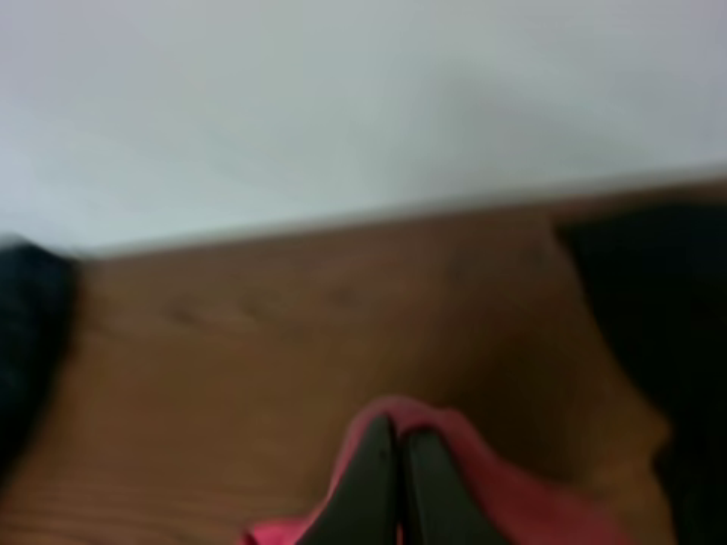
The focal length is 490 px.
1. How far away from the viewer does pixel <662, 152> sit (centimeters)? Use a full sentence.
Pixel <662, 152> is at a depth of 52.5 centimeters.
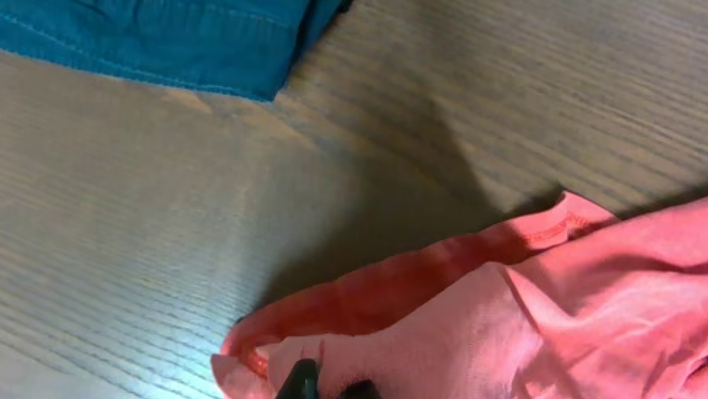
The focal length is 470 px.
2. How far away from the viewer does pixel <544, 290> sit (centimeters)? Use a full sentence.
Pixel <544, 290> is at a depth of 27.7 centimeters.
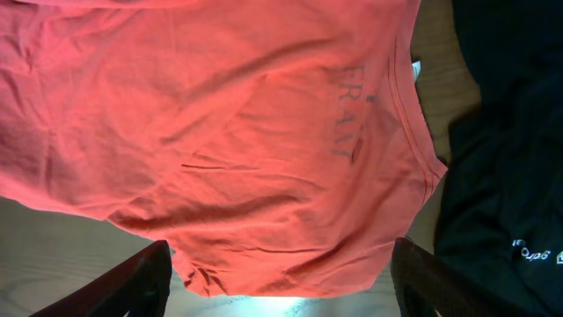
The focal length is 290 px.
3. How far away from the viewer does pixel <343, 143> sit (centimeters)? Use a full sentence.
Pixel <343, 143> is at a depth of 31.2 centimeters.
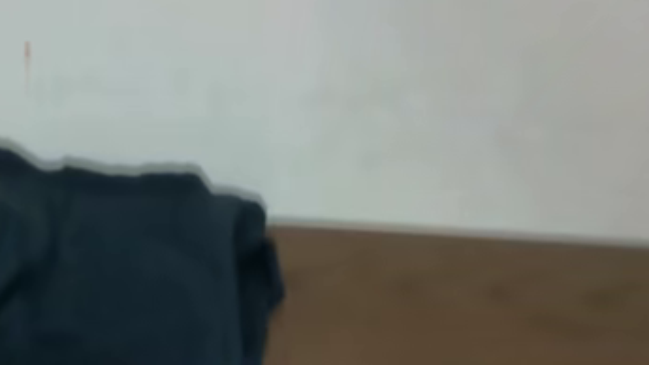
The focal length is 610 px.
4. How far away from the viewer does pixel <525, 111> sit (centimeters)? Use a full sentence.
Pixel <525, 111> is at a depth of 63.9 centimeters.
